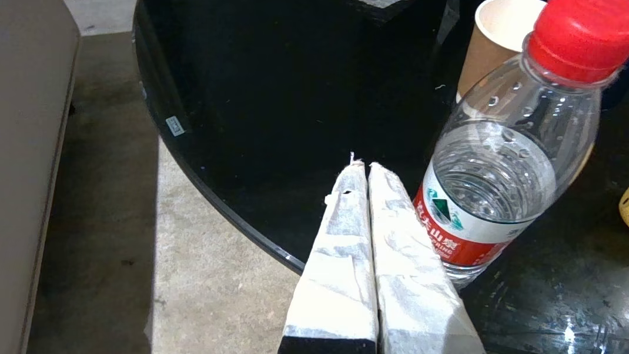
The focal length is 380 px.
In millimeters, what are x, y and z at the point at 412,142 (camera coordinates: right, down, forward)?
(95, -34, 369)

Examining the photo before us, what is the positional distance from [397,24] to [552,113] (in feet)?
1.19

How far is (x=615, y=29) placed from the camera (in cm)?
11.9

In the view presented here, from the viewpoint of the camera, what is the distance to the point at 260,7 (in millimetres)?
488

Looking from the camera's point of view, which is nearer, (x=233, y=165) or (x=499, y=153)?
(x=499, y=153)

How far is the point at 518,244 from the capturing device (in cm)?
30.6

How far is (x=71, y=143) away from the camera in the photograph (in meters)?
0.92

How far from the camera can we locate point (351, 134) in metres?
0.37

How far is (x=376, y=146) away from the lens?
365mm

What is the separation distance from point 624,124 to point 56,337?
89.9 centimetres

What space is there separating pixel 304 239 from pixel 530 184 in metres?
0.18

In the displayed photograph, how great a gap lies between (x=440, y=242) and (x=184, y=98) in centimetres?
29.7

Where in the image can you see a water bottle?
(505, 154)

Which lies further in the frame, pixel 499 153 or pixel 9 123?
pixel 9 123

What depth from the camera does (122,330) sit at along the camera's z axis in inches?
26.82

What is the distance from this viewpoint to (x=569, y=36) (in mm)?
123

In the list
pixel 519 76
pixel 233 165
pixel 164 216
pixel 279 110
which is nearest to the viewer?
pixel 519 76

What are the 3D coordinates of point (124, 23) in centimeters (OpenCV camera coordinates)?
(-56.6, -45.9, 117.7)
